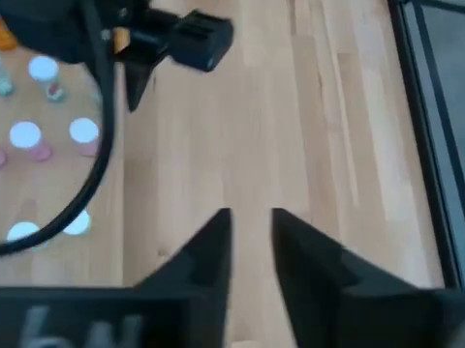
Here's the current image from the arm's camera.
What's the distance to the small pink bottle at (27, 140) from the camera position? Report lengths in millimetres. Its depth is about 302 mm.
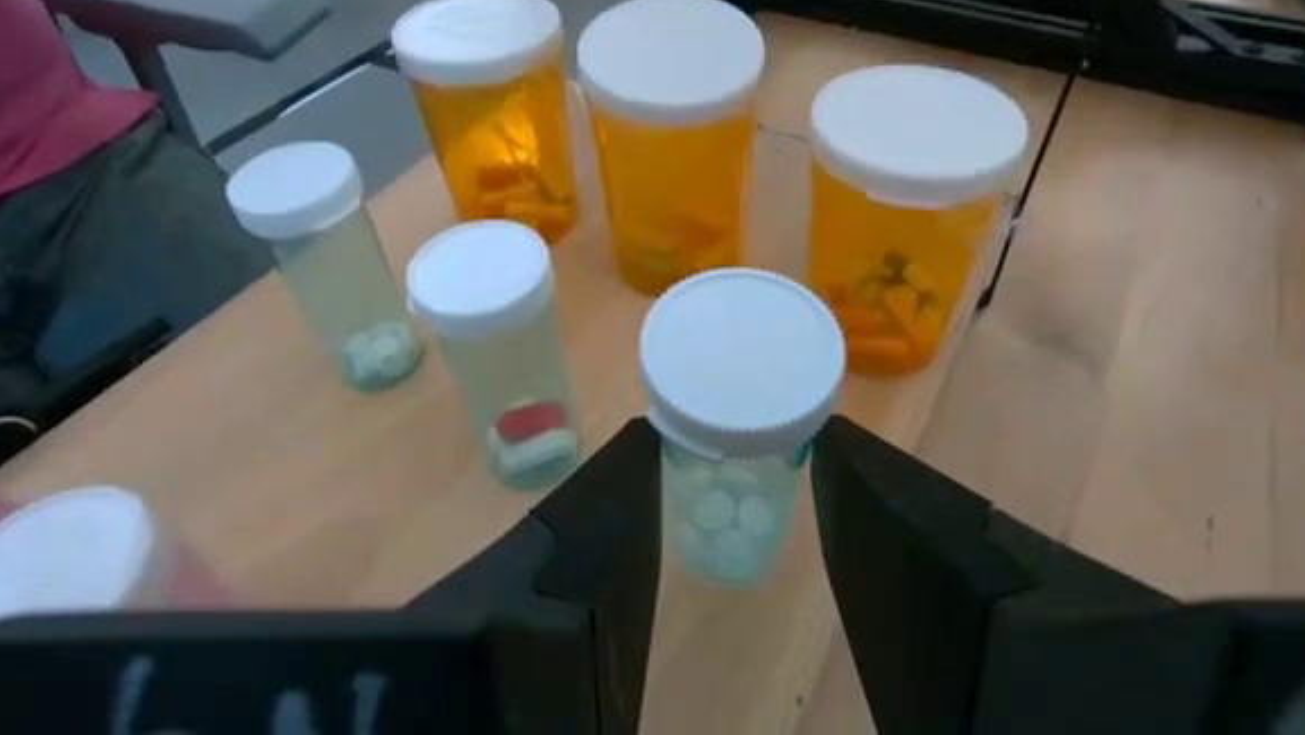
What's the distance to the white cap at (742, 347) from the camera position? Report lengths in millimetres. Its depth is about 94 mm.
